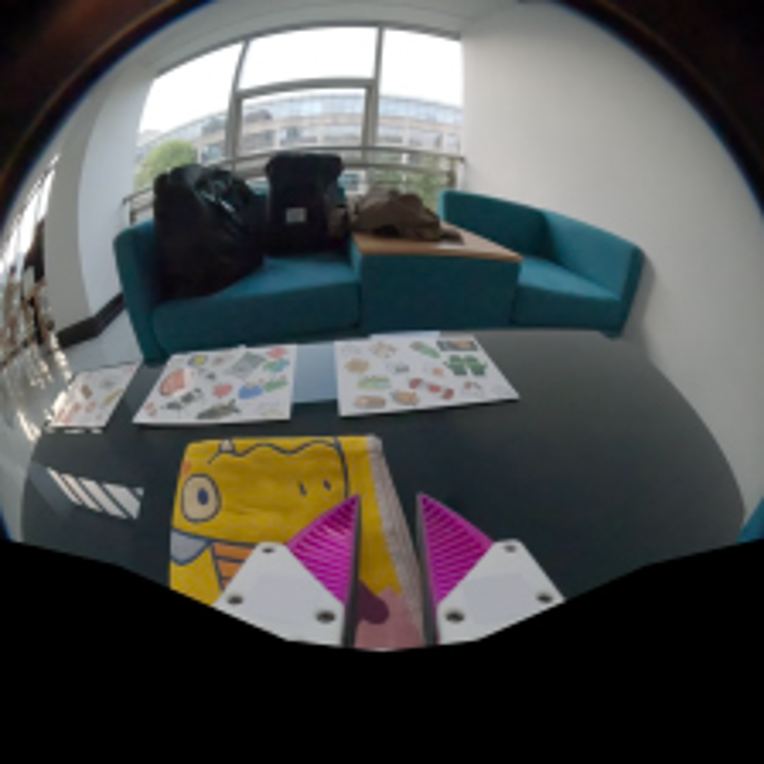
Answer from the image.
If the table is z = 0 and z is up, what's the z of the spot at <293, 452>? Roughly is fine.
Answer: Relative to the table, the height of the spot at <293, 452> is 0.04 meters.
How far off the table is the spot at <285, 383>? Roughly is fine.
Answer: The spot at <285, 383> is 0.00 meters above the table.
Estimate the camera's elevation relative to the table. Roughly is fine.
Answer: The lens's height over the table is 0.22 meters.
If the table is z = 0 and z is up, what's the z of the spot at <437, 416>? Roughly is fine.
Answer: The spot at <437, 416> is 0.00 meters above the table.
